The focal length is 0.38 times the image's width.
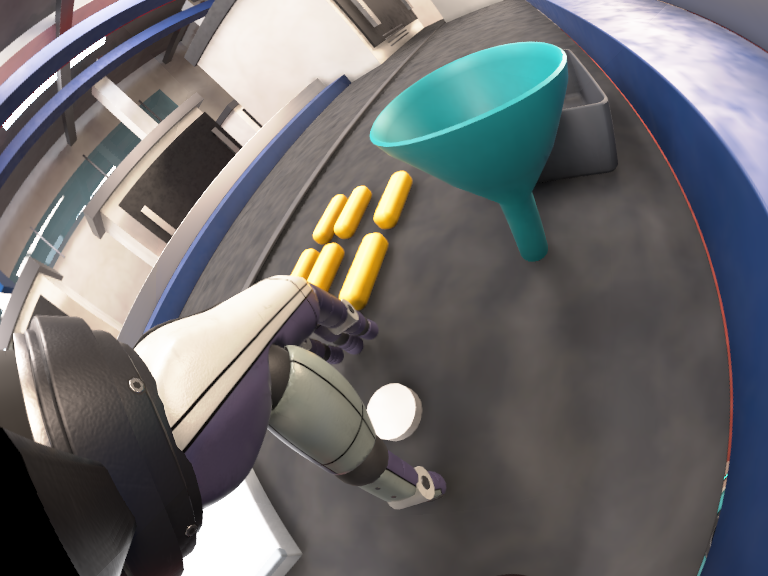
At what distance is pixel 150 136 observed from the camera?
1733mm

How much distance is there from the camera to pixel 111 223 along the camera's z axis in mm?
1644

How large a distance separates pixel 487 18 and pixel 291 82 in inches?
47.56

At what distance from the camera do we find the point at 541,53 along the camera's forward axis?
85mm

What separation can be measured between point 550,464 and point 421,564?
87mm

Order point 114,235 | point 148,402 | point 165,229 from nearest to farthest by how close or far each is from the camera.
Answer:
point 148,402 → point 165,229 → point 114,235

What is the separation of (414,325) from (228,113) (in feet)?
14.275

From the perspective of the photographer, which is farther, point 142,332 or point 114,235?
point 114,235

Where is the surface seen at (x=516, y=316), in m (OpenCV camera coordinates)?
(0.078, 0.017, 0.158)

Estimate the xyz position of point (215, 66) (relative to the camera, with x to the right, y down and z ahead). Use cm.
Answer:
(-115.7, -152.0, 133.7)

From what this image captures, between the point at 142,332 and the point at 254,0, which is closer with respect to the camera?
the point at 142,332

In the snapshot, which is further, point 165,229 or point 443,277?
point 165,229

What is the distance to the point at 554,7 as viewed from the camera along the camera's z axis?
293mm

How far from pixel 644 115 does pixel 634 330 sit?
19.9 cm

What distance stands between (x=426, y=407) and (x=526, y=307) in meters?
0.084

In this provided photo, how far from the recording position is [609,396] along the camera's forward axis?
0.103m

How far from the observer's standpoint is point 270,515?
163 millimetres

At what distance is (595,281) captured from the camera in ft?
0.446

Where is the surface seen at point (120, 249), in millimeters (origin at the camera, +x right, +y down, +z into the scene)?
(-4376, -639, 3378)

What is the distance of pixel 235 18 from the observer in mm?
1009

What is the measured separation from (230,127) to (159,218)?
2.464 m

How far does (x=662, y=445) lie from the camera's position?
2.85 inches

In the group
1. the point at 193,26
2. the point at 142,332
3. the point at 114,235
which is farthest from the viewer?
the point at 193,26
